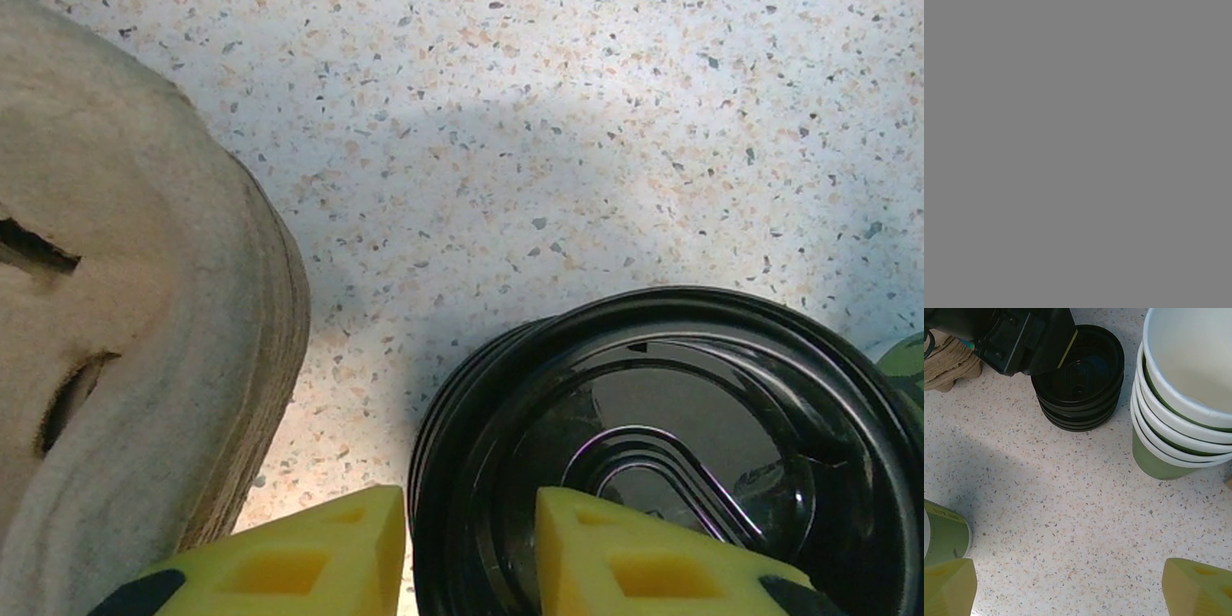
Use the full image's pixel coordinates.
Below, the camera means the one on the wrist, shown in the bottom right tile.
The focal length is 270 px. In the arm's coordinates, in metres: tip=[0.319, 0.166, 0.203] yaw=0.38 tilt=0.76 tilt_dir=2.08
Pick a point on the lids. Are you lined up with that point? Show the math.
Lids: pixel (1080, 372)
Where the gripper would land if it went straight down: (1090, 558)
Gap right in the image ≈ -0.003 m
Gap up in the image ≈ 0.187 m
Image right, in the arm's axes = (cos(yaw), sin(yaw)) = (cos(0.38), sin(0.38)) = (0.929, 0.371)
Image up, in the arm's axes = (-sin(yaw), cos(yaw)) = (-0.371, 0.929)
Move = gap right * image right + gap up * image up = -0.003 * (0.929, 0.371) + 0.187 * (-0.371, 0.929) = (-0.072, 0.173) m
Goal = tip + move = (0.319, 0.166) + (-0.072, 0.173) = (0.247, 0.339) m
Distance to move = sqrt((-0.072)^2 + 0.173^2) = 0.187 m
Lined up (within 0.02 m)? 0.187 >= 0.02, so no
